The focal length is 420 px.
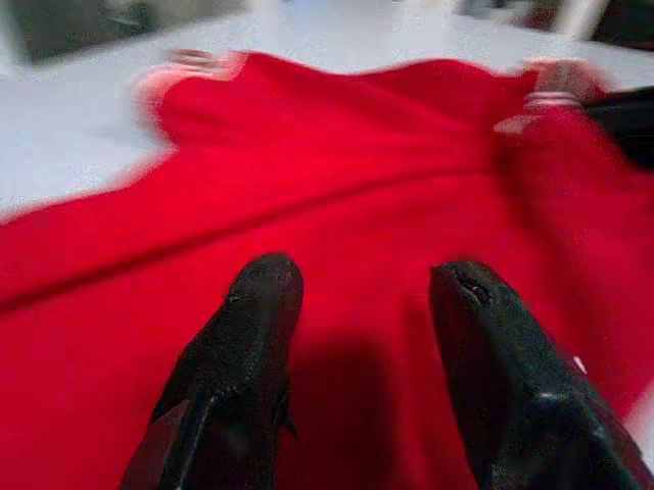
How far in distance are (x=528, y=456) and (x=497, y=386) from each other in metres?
0.010

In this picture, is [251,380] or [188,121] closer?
[251,380]

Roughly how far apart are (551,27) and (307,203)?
99.2 centimetres

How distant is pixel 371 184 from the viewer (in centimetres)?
18.6

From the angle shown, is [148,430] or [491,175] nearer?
[148,430]

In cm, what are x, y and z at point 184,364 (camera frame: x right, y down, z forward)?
(-2.3, 1.8, 6.4)

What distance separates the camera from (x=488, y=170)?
0.200m

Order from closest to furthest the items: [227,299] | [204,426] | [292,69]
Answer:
[204,426], [227,299], [292,69]

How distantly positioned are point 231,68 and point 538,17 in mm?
918

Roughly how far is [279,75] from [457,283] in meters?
0.236

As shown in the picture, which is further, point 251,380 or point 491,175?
point 491,175

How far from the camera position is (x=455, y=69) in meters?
0.255

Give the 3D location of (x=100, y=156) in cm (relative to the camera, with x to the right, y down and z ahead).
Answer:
(-11.7, -4.6, 20.9)

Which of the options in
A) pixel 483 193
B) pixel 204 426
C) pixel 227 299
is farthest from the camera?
pixel 483 193

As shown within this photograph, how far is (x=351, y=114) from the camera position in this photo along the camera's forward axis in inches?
9.75

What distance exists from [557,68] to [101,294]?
0.252 metres

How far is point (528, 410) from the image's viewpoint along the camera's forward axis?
0.190 ft

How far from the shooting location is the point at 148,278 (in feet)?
0.426

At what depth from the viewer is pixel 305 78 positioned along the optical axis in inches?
10.56

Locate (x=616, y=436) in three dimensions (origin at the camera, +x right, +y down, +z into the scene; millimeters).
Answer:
(38, 25, 55)

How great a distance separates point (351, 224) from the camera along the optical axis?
163 millimetres

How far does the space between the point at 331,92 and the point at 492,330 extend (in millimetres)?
224

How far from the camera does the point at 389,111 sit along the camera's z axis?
24.4 cm
